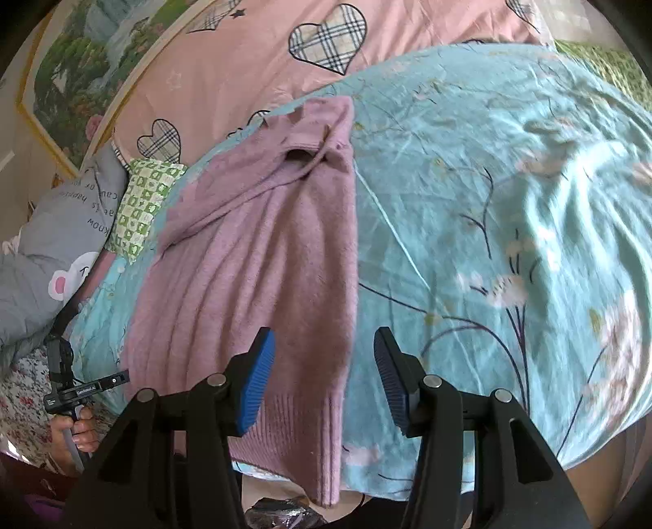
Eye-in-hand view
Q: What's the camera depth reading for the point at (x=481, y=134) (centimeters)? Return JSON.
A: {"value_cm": 19.8}
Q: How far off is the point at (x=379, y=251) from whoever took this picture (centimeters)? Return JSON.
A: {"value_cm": 18.3}
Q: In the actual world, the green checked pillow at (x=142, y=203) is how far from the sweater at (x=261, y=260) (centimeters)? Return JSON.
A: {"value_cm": 64.2}
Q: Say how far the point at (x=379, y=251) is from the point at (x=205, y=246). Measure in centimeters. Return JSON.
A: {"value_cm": 25.0}
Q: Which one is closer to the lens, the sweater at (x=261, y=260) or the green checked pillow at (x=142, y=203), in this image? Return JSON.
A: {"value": "sweater"}
